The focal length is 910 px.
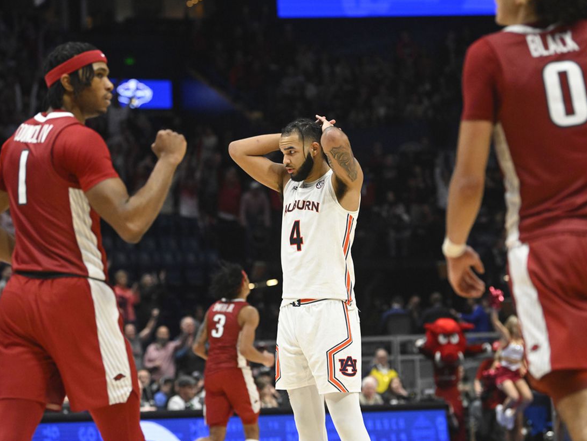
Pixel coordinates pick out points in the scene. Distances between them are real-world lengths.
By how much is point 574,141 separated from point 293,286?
3.10m

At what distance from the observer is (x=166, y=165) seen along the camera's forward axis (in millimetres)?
3910

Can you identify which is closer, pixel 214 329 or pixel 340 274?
pixel 340 274

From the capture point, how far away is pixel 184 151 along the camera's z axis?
3.98 m

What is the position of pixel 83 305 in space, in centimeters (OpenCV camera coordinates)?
(-90, 36, 392)

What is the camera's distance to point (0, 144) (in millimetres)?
18136

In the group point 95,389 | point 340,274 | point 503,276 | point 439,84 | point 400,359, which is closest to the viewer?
point 95,389

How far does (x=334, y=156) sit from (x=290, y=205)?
25.3 inches

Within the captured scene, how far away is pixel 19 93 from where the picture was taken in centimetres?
1880

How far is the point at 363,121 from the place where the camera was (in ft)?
70.8

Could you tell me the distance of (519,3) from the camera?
10.6 feet

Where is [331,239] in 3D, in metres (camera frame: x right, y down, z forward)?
(0.24, 0.12, 5.85)

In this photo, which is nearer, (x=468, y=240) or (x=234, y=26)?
(x=468, y=240)

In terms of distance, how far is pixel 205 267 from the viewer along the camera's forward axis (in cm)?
1760

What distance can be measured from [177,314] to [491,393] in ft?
20.4

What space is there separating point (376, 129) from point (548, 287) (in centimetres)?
1842

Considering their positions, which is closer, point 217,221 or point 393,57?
point 217,221

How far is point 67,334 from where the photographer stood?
3877 mm

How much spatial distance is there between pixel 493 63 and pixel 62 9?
2259 cm

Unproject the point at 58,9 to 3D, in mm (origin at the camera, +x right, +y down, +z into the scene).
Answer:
(-6204, -5564, 24220)

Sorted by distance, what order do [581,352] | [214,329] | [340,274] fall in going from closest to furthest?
[581,352], [340,274], [214,329]

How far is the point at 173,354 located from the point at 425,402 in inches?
207

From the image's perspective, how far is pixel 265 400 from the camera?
1181 cm
